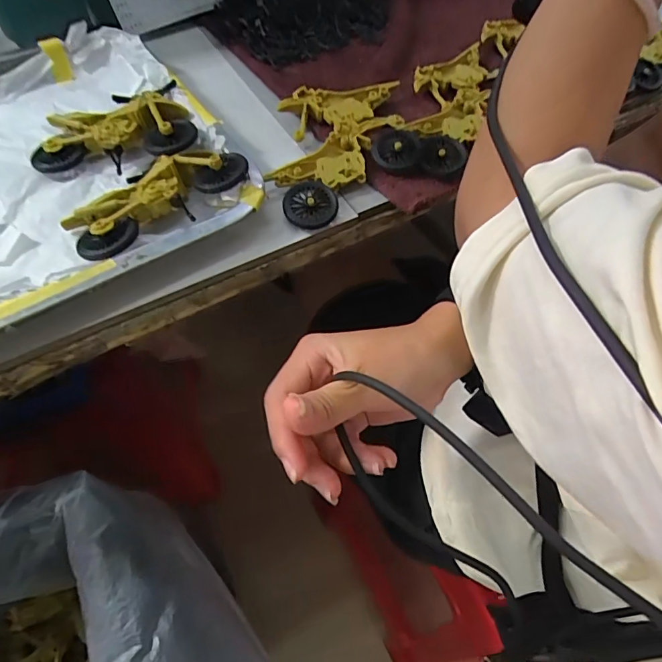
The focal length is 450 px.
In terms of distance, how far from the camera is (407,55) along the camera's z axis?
428mm

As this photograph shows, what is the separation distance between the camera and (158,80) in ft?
1.174

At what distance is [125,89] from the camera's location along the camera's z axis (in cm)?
38.9

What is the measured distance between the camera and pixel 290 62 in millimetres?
419

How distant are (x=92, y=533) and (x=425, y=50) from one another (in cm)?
49.7

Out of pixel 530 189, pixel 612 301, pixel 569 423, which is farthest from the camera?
pixel 530 189

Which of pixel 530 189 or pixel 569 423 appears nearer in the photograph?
pixel 569 423

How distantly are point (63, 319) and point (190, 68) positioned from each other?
288 mm

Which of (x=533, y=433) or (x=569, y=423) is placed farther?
(x=533, y=433)

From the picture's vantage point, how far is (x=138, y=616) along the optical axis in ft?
0.918

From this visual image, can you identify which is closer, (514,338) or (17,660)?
(514,338)

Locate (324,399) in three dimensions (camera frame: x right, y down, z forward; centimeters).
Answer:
(-0.3, 3.4, 22.7)

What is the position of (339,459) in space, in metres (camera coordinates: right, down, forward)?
(0.005, 0.070, 0.249)

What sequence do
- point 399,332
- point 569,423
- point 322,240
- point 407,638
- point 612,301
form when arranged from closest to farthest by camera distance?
point 612,301, point 569,423, point 399,332, point 322,240, point 407,638

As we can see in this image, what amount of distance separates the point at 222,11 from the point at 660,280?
18.61 inches

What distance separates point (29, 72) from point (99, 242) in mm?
224

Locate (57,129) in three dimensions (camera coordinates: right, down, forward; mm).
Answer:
(-213, -157, 354)

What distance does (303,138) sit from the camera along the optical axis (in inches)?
14.08

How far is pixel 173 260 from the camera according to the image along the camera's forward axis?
0.919 feet

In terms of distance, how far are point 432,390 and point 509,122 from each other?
14.8 cm

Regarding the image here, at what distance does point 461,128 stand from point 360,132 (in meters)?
0.083

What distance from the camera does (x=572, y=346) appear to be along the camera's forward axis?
17.0 centimetres

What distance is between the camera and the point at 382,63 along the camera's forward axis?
42.1 cm
